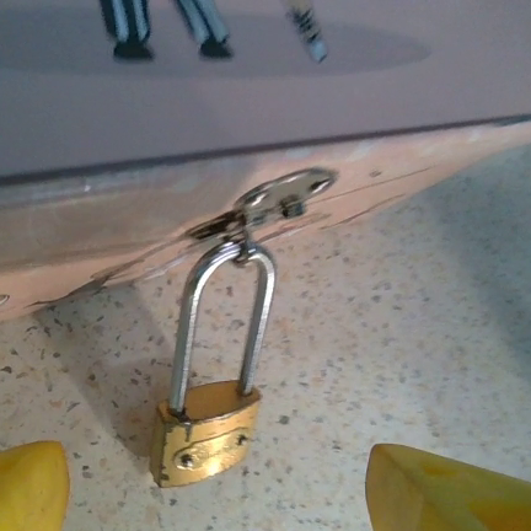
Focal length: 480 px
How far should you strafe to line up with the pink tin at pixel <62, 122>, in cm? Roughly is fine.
left: 2 cm
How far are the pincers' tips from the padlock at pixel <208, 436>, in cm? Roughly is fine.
3 cm
